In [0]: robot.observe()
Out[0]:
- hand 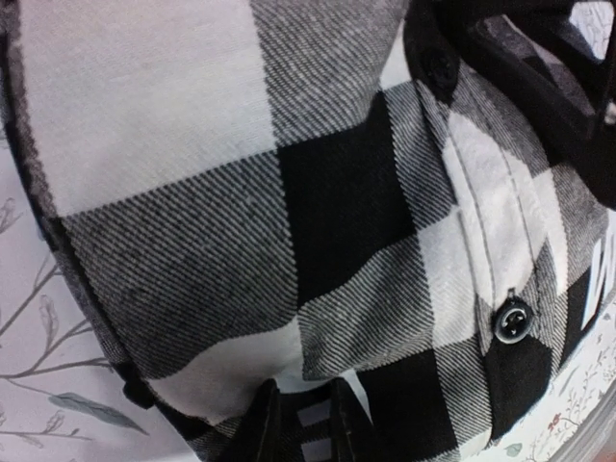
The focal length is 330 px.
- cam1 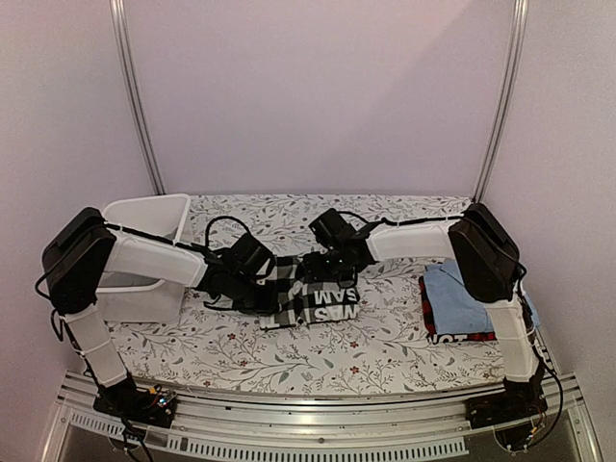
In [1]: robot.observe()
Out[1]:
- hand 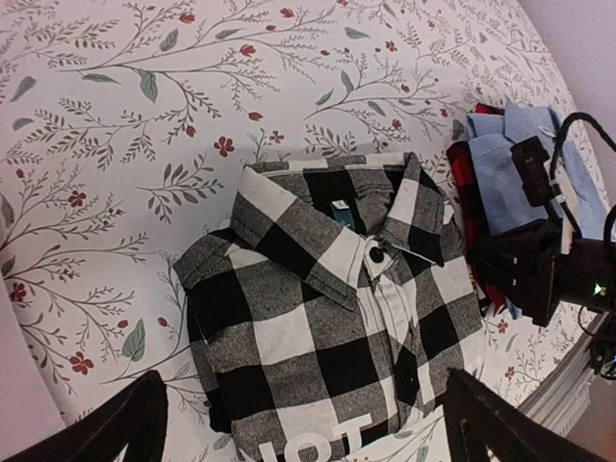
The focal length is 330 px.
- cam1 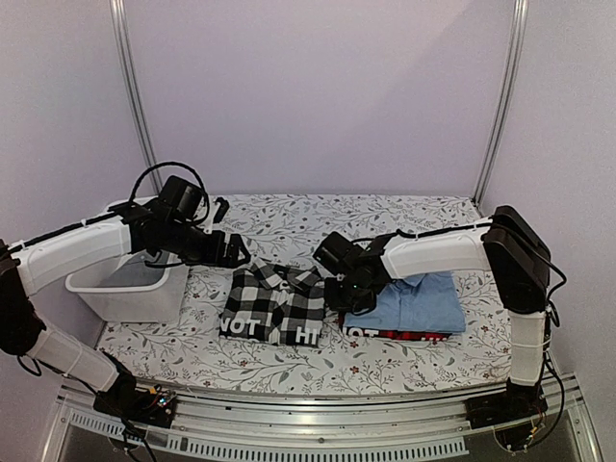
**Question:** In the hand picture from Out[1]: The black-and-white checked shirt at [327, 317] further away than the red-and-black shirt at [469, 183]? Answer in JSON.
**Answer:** {"answer": false}

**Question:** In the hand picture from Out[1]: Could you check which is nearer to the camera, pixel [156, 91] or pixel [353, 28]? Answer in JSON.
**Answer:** {"answer": "pixel [156, 91]"}

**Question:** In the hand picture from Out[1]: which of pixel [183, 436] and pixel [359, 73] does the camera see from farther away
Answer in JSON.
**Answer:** {"answer": "pixel [359, 73]"}

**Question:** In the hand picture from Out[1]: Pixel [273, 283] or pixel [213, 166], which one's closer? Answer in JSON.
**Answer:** {"answer": "pixel [273, 283]"}

